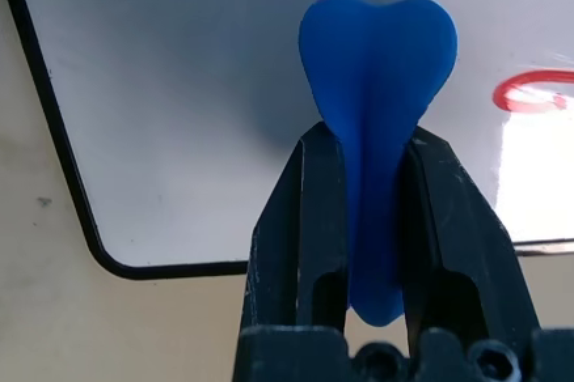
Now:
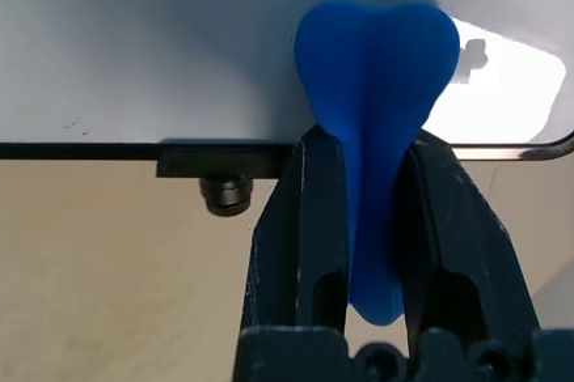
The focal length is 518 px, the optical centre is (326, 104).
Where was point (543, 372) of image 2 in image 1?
on the gripper
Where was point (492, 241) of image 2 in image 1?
on the gripper
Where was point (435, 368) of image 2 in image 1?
on the gripper
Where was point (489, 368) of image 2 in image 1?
on the gripper
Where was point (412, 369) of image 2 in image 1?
on the gripper
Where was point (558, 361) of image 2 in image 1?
on the gripper
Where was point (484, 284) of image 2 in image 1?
on the gripper
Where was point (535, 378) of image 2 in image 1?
on the gripper
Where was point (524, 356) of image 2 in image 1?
on the gripper
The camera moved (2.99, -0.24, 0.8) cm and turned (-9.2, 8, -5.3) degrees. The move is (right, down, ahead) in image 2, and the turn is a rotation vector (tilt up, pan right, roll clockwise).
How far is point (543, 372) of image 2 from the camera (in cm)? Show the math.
Match in image 1: it moves with the camera, so can't triangulate
Depth by eye ≈ 6.1 cm
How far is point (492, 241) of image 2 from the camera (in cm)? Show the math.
Match in image 1: it moves with the camera, so can't triangulate
Depth by eye ≈ 8.6 cm
